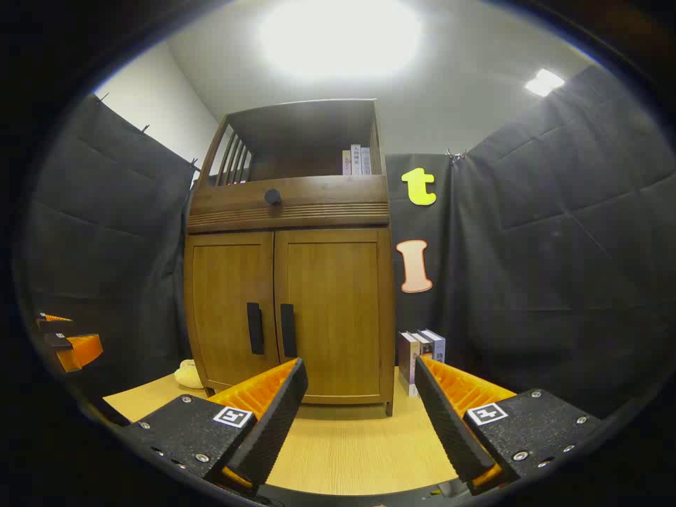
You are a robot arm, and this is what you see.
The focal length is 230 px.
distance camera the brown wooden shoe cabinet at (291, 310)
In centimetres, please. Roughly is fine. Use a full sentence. From the viewpoint of this photo, the brown wooden shoe cabinet at (291, 310) is 48 cm away.
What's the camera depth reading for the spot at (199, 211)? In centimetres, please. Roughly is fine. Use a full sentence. The scene depth at the spot at (199, 211) is 55 cm.
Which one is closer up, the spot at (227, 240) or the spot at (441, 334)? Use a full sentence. Of the spot at (227, 240) and the spot at (441, 334), the shallower in depth is the spot at (227, 240).
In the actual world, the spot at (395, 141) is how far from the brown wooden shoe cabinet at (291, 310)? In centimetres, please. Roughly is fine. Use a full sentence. Going straight from the spot at (395, 141) to the brown wooden shoe cabinet at (291, 310) covers 146 cm.
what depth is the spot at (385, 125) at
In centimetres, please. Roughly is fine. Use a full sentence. Relative to the camera, the spot at (385, 125) sits at a depth of 141 cm.
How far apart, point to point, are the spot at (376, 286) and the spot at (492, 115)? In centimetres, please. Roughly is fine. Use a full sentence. The 3D distance between the spot at (376, 286) and the spot at (492, 115) comes to 180 cm.
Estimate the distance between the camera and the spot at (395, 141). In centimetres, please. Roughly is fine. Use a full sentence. From the lens, the spot at (395, 141) is about 138 cm away.
